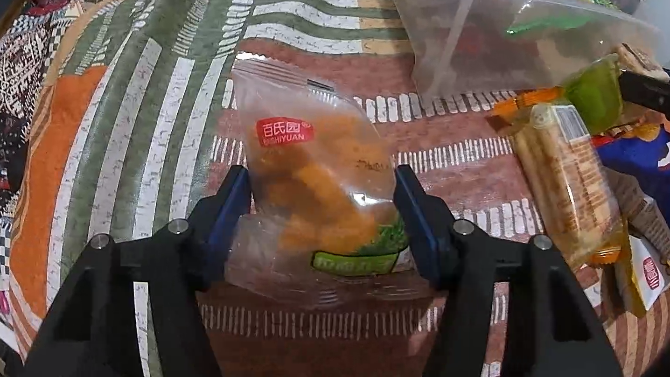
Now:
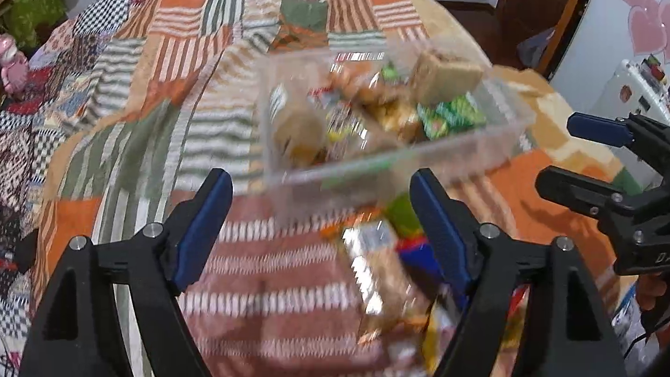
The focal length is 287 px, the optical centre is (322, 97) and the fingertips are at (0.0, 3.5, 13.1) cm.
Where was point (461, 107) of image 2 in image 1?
out of view
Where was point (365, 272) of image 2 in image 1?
[574, 170]
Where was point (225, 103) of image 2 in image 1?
out of view
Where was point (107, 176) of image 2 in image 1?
[133, 23]
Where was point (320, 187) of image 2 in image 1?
[507, 28]
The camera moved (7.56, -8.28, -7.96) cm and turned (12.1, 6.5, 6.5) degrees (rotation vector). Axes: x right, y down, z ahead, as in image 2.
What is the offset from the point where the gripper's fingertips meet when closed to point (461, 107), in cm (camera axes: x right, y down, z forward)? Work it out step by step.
In image 1: out of view, so can't triangulate
Depth by eye: about 26.3 cm
Right of the camera: about 13.9 cm
Down from the camera: about 0.9 cm
From the fingertips = (right, down, depth) - fingertips = (13.9, 0.9, 26.3) - (0.0, 3.5, 13.1) = (13.9, -2.6, 13.2) cm
Between the fingers? no
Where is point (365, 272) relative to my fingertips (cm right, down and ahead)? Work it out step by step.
In image 1: (574, 170)
Lens distortion: too large to triangulate
Depth by eye: about 17.3 cm
Right of the camera: about 3.0 cm
Down from the camera: about 12.3 cm
From the fingertips = (right, down, depth) - fingertips = (3.0, 12.3, 17.3) - (0.0, 3.5, 13.1) = (3.0, 8.8, 4.2) cm
Between the fingers? no
